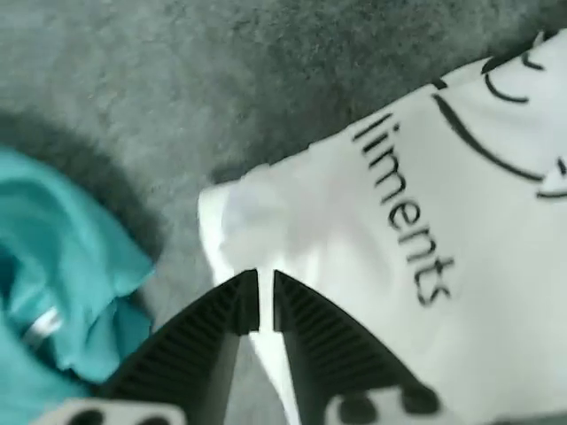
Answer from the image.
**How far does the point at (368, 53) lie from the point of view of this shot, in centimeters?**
about 17.2 centimetres

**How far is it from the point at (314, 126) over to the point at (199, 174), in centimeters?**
about 5.8 centimetres

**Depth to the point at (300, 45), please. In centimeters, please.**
about 17.3 centimetres

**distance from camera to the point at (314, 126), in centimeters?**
about 17.9 centimetres

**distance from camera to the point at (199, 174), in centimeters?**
about 18.6 centimetres

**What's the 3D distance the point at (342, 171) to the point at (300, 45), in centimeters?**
about 5.8 centimetres

